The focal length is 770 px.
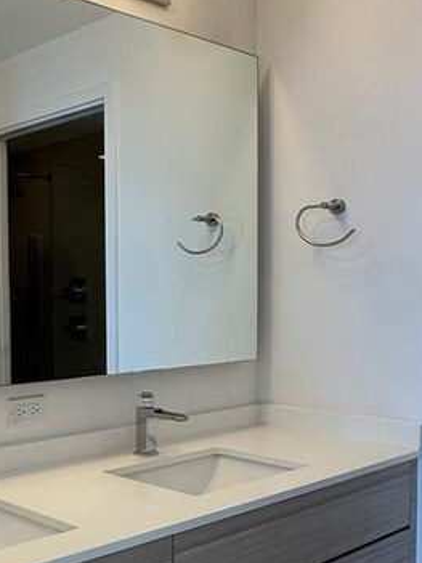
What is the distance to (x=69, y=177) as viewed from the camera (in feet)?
6.42

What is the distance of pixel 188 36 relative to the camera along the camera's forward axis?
7.40ft

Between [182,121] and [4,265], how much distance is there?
735mm

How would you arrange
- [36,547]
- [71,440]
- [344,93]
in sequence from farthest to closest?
[344,93] → [71,440] → [36,547]

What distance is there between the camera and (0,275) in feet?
5.83

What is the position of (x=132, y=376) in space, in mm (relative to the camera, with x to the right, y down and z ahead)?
(-220, 264, 2125)

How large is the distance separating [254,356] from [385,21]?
1020mm

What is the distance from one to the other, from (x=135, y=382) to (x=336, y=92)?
1.02 metres

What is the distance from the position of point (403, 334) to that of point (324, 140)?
0.61m

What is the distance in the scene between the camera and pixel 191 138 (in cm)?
227

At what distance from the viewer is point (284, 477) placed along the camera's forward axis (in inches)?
70.8

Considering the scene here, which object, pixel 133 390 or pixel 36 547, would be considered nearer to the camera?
pixel 36 547

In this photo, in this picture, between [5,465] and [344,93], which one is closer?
[5,465]

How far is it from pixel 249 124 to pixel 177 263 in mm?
513

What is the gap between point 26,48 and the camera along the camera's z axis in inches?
72.8

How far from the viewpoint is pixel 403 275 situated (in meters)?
2.20

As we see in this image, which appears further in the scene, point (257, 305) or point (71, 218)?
point (257, 305)

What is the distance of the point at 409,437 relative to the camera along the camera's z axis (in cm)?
216

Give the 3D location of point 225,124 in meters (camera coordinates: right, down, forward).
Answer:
(0.04, -0.46, 2.36)

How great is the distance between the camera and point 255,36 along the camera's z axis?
8.29ft

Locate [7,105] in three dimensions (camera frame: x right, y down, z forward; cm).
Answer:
(-48, -41, 181)

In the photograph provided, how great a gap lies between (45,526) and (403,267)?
124 centimetres

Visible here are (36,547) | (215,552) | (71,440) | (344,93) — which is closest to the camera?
(36,547)
